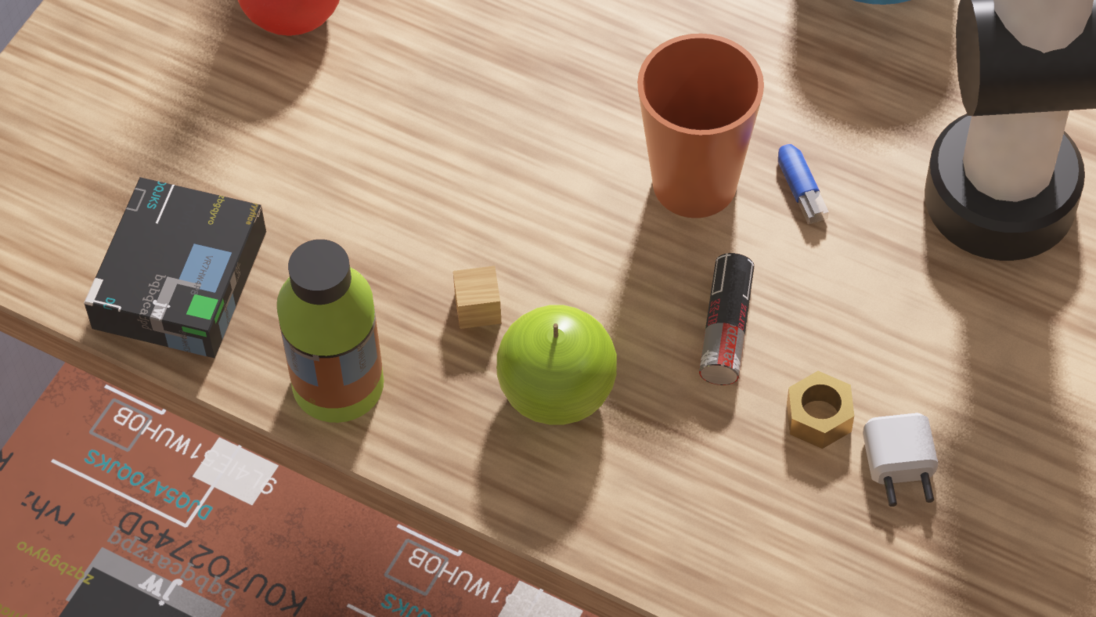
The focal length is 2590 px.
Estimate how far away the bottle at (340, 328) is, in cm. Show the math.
Real span ≈ 4.7 cm
Opposite edges: (282, 338), (375, 323)
Span in pixels = √((375 - 282)² + (338 - 323)²) = 94 px
Depth = focal length · real span / span in pixels = 2590 · 4.7 / 94 = 129.5 cm
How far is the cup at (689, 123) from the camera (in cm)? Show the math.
Real span ≈ 10.1 cm
Opposite edges: (666, 207), (714, 35)
Span in pixels = √((714 - 666)² + (207 - 35)²) = 179 px
Depth = focal length · real span / span in pixels = 2590 · 10.1 / 179 = 146.1 cm
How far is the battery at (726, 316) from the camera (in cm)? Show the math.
Real span ≈ 7.4 cm
Opposite edges: (717, 383), (735, 252)
Span in pixels = √((735 - 717)² + (383 - 252)²) = 132 px
Depth = focal length · real span / span in pixels = 2590 · 7.4 / 132 = 145.2 cm
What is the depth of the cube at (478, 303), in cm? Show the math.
Real span ≈ 3.0 cm
Opposite edges: (474, 269), (481, 325)
Span in pixels = √((481 - 474)² + (325 - 269)²) = 56 px
Depth = focal length · real span / span in pixels = 2590 · 3.0 / 56 = 138.8 cm
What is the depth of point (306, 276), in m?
1.262
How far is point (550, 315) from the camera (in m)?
1.317
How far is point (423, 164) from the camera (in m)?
1.435
